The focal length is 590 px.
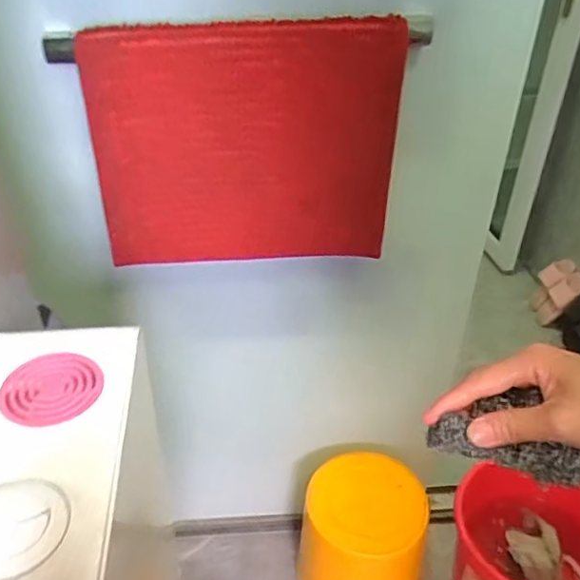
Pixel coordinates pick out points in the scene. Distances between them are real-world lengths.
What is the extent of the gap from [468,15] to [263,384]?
2.426 ft

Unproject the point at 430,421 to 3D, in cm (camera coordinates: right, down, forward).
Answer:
(9.2, 8.7, 39.0)

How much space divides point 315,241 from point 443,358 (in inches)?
18.64

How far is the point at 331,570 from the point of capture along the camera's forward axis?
1.21m

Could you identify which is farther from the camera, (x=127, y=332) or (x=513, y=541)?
(x=513, y=541)

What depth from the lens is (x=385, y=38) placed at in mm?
725

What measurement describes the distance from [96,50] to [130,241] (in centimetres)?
25.7

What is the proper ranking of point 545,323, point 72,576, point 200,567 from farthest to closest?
point 545,323 → point 200,567 → point 72,576

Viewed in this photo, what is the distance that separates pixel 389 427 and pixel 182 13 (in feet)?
3.05

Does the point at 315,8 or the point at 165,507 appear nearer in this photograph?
the point at 315,8

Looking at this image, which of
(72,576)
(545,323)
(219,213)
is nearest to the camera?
(72,576)

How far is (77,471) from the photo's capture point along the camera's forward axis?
332 mm

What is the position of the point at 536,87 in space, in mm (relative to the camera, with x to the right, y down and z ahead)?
(926, -757, 2315)

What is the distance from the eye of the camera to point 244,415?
1.24 meters

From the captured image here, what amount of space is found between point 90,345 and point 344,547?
77.7 centimetres

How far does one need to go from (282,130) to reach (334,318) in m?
0.42

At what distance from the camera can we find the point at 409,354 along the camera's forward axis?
46.62 inches

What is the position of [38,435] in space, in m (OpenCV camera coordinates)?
(-0.156, 0.090, 0.353)

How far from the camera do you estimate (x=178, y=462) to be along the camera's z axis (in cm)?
127.1

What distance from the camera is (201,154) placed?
79.3cm

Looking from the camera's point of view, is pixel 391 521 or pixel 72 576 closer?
pixel 72 576

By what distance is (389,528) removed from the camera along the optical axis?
106.4 cm

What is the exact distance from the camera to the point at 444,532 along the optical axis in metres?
1.33
